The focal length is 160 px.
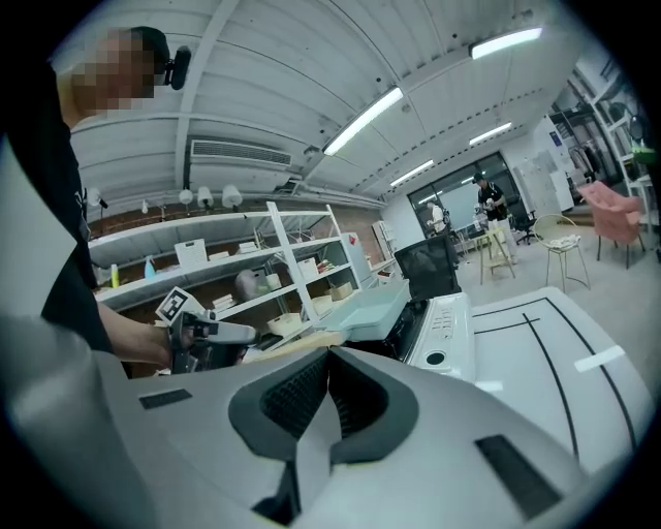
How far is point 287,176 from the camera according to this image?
6.817 feet

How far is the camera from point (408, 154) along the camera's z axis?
9.619 ft

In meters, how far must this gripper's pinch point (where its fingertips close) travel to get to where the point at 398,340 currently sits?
0.191

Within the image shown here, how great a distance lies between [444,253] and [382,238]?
10.656ft

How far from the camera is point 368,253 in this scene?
13.474 feet

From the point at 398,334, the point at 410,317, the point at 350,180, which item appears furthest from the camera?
the point at 350,180

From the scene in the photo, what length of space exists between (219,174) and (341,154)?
2.042m

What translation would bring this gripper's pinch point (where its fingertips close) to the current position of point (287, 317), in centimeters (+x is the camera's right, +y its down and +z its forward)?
(-43.7, 46.8, 144.6)

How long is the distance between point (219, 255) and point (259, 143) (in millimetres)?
1604

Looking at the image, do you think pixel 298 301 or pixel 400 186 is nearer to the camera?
pixel 298 301

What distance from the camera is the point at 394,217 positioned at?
500.1cm

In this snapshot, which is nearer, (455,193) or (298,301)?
(298,301)

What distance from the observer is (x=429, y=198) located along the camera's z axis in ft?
14.233

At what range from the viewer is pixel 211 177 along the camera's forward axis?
1.423 m

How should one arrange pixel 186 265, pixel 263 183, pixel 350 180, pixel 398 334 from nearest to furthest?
pixel 398 334
pixel 186 265
pixel 263 183
pixel 350 180

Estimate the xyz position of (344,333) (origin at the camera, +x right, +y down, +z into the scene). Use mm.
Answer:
(22, 104, 237)

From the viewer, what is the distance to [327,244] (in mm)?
2532

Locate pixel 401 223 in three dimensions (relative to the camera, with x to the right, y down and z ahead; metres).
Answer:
(2.375, -1.474, 4.867)

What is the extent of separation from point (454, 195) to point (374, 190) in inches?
101.40

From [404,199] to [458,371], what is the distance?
5.525 metres

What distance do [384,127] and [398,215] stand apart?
3239mm

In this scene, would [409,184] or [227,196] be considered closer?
[227,196]

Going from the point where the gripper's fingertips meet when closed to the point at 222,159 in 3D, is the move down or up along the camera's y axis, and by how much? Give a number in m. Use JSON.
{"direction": "up", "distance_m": 1.267}

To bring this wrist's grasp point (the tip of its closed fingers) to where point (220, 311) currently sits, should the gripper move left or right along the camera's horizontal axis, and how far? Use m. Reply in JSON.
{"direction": "left", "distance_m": 0.888}

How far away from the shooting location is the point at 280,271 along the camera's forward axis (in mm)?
2195

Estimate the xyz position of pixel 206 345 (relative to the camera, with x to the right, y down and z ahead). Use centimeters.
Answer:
(-20.5, 12.9, 20.1)

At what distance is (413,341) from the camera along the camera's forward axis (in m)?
0.215
